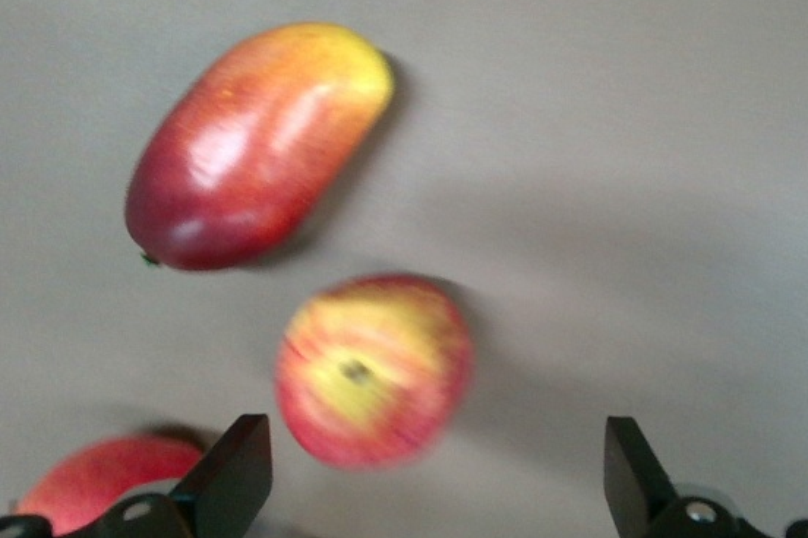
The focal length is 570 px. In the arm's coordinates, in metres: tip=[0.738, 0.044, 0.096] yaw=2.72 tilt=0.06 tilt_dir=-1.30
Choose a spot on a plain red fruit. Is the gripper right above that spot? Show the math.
Plain red fruit: at (103, 483)
Going straight down, the gripper lands at: (449, 401)
Gap right in the picture ≈ -0.137 m
Gap up in the picture ≈ -0.035 m
Picture right, in the arm's axes = (cos(yaw), sin(yaw)) = (cos(2.72), sin(2.72)) = (-0.912, 0.409)
Picture up, in the arm's axes = (-sin(yaw), cos(yaw)) = (-0.409, -0.912)
Move = gap right · picture right + gap up · picture up = -0.137 · (-0.912, 0.409) + (-0.035) · (-0.409, -0.912) = (0.139, -0.024) m
New position = tip + move = (0.738, 0.044) + (0.139, -0.024) = (0.877, 0.020) m
Length of the move = √(0.139² + (-0.024)²) = 0.141 m
Lined up (within 0.02 m)? 0.141 ≥ 0.02, so no
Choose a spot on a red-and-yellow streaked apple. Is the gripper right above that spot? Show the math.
Red-and-yellow streaked apple: at (372, 372)
Going straight down, the gripper lands at: (449, 401)
Gap right in the picture ≈ -0.026 m
Gap up in the picture ≈ 0.012 m
Picture right, in the arm's axes = (cos(yaw), sin(yaw)) = (cos(2.72), sin(2.72)) = (-0.912, 0.409)
Picture up, in the arm's axes = (-sin(yaw), cos(yaw)) = (-0.409, -0.912)
Move = gap right · picture right + gap up · picture up = -0.026 · (-0.912, 0.409) + 0.012 · (-0.409, -0.912) = (0.019, -0.022) m
New position = tip + move = (0.738, 0.044) + (0.019, -0.022) = (0.757, 0.022) m
Length of the move = √(0.019² + (-0.022)²) = 0.029 m
Lined up (within 0.02 m)? 0.029 ≥ 0.02, so no
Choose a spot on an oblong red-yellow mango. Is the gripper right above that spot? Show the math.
Oblong red-yellow mango: at (258, 146)
Going straight down, the gripper lands at: (449, 401)
Gap right in the picture ≈ -0.068 m
Gap up in the picture ≈ 0.093 m
Picture right, in the arm's axes = (cos(yaw), sin(yaw)) = (cos(2.72), sin(2.72)) = (-0.912, 0.409)
Picture up, in the arm's axes = (-sin(yaw), cos(yaw)) = (-0.409, -0.912)
Move = gap right · picture right + gap up · picture up = -0.068 · (-0.912, 0.409) + 0.093 · (-0.409, -0.912) = (0.024, -0.113) m
New position = tip + move = (0.738, 0.044) + (0.024, -0.113) = (0.762, -0.069) m
Length of the move = √(0.024² + (-0.113)²) = 0.116 m
Lined up (within 0.02 m)? 0.116 ≥ 0.02, so no
